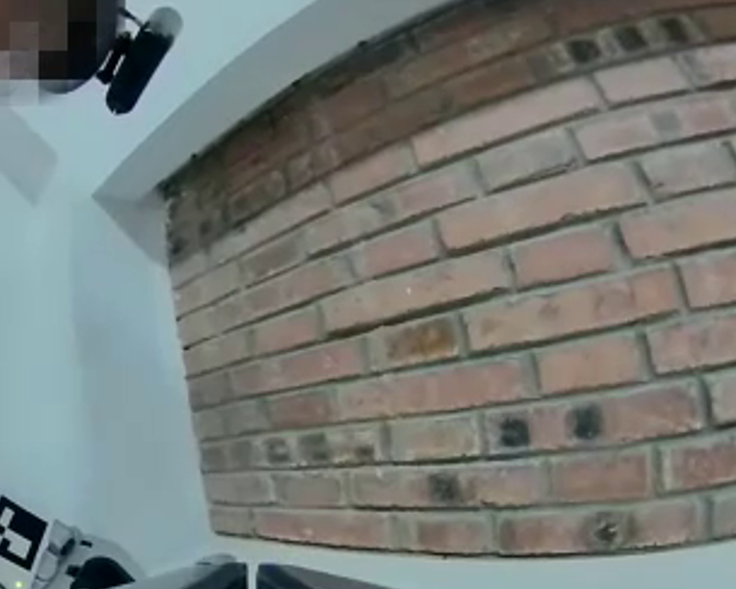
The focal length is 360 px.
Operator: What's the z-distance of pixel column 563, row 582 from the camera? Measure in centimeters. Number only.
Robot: 30
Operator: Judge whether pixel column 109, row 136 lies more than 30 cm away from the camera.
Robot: Yes
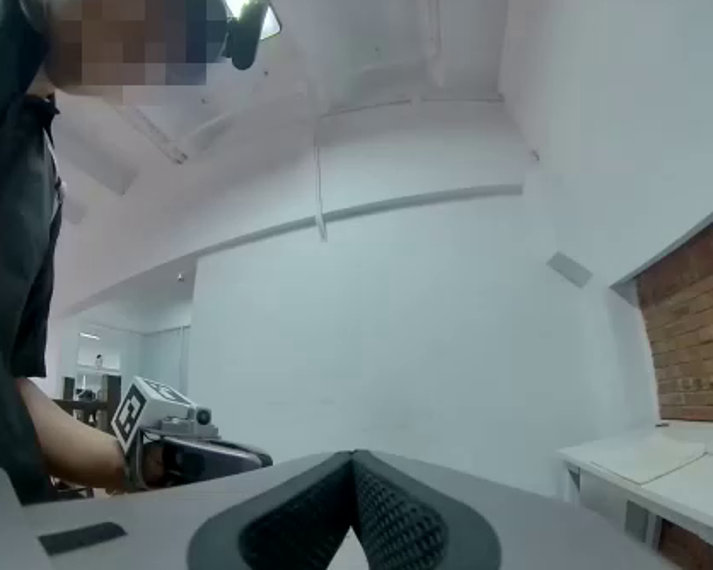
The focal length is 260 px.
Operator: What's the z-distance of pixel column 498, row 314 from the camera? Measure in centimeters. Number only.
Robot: 122
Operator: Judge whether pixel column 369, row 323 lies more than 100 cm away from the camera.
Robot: Yes
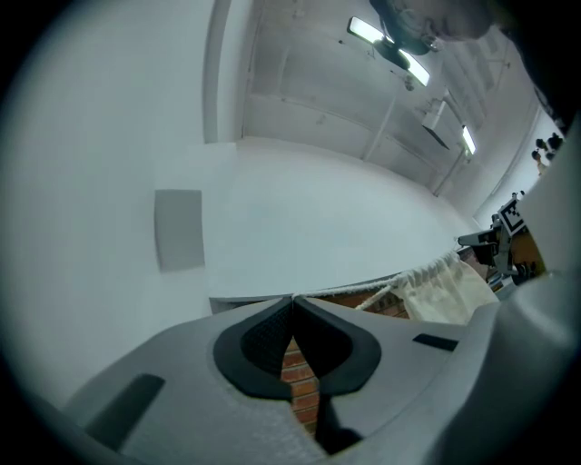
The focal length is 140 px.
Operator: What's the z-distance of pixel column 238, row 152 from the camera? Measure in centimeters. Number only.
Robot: 102
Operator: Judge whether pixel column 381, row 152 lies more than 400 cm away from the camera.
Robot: No
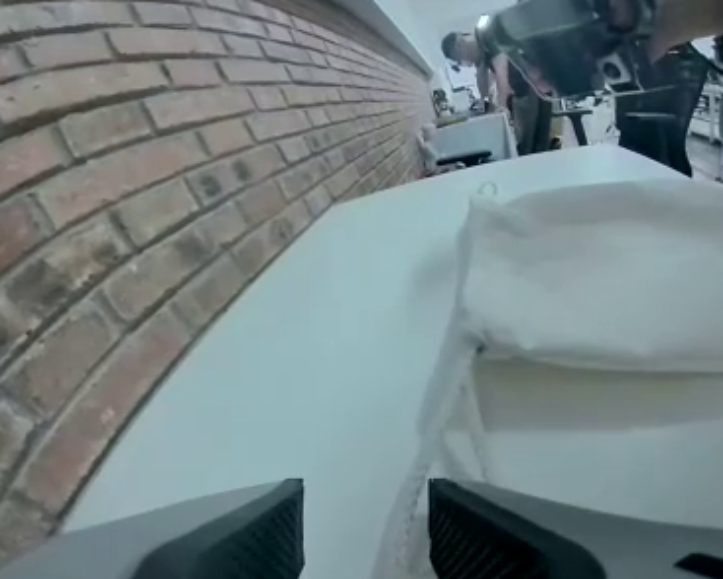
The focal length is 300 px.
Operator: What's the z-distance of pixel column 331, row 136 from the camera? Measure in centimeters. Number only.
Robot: 77
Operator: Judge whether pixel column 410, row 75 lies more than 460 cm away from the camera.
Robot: No
